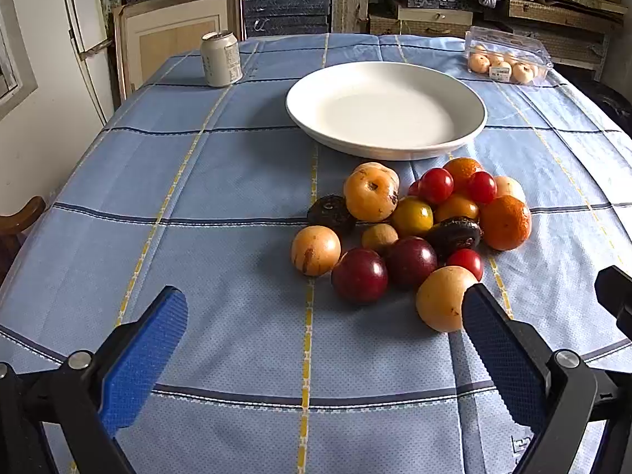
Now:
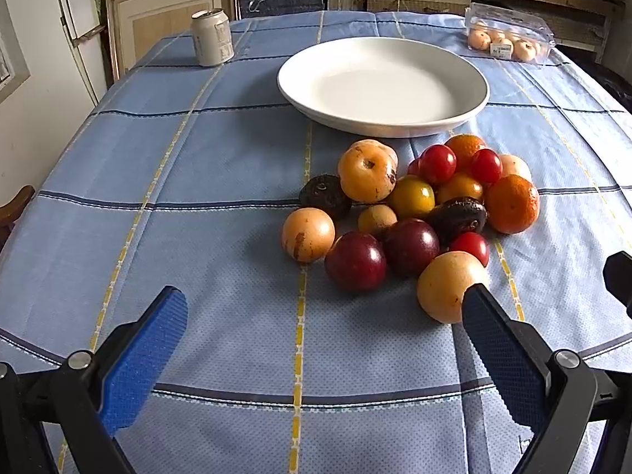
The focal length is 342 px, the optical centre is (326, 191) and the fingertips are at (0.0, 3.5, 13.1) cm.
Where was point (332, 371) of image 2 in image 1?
[337, 375]
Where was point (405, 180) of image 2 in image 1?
[406, 200]
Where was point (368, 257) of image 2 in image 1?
[371, 271]
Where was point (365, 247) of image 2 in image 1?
[369, 262]
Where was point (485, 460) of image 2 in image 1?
[479, 458]
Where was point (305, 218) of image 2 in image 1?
[313, 235]
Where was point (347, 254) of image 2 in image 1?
[351, 269]
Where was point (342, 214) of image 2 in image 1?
[346, 231]
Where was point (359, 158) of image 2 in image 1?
[363, 180]
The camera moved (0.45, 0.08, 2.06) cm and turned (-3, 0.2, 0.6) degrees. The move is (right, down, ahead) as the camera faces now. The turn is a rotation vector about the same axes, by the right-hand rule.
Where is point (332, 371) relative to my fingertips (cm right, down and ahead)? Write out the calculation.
Same point in image 1: (337, 375)
Lens distortion: too large to triangulate
Depth: about 18.9 cm
Right of the camera: about 0.3 cm
Down from the camera: about 11.1 cm
Offset = (right, down, depth) - fingertips = (0.3, 11.1, 18.9) - (0.0, 3.5, 13.1) = (0.3, 7.6, 5.8) cm
Would closing now pinch that exact spot? no
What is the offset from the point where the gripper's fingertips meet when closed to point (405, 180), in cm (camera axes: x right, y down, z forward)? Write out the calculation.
Same point in image 1: (406, 200)
Lens distortion: small
Without the rotation = (406, 200) rotated by (3, -0.2, -0.6) degrees = (405, 181)
Shift in y = 181 - 180 = 1 px, too small to triangulate
Depth: about 26.1 cm
Right of the camera = (x - centre x) * depth / focal length = (405 - 326) * 26.1 / 342 = 6.0 cm
Down from the camera = (y - centre y) * depth / focal length = (180 - 191) * 26.1 / 342 = -0.8 cm
Offset = (right, down, depth) - fingertips = (6.0, -0.8, 26.1) - (0.0, 3.5, 13.1) = (6.0, -4.3, 13.0) cm
Would closing now pinch that exact spot? no
